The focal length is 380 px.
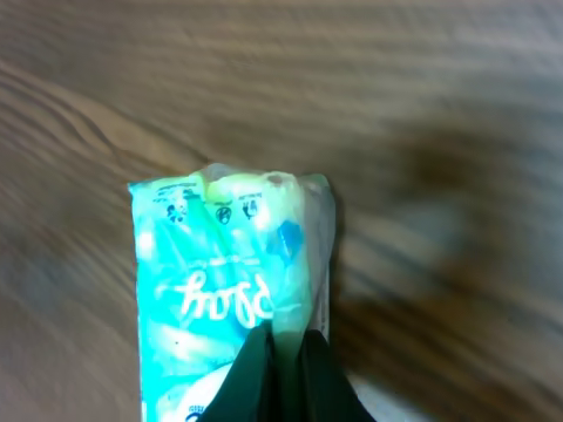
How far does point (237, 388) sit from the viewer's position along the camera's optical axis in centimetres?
6.5

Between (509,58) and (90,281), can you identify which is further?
(90,281)

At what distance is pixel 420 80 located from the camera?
9.7 cm

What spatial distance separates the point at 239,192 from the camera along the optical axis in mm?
89

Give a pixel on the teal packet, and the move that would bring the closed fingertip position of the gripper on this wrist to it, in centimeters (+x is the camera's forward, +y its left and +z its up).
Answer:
(222, 281), offset (-0.4, 1.8, 1.8)

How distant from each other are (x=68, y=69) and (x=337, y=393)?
0.169m

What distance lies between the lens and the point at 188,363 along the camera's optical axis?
94 millimetres

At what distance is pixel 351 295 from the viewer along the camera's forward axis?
0.345 feet

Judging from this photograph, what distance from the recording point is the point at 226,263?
0.090 m

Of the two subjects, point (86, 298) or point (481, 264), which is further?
point (86, 298)

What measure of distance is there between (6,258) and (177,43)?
0.436 feet

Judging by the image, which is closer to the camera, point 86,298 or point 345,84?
point 345,84

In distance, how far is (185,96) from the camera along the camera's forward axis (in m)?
0.134

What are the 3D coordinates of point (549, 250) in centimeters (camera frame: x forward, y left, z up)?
(8.3, -6.1, -0.9)

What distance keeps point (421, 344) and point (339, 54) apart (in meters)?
0.082

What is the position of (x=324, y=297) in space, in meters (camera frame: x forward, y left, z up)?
(0.103, -0.012, -0.023)

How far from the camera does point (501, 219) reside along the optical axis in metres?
0.088

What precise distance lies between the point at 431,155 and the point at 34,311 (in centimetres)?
17.7
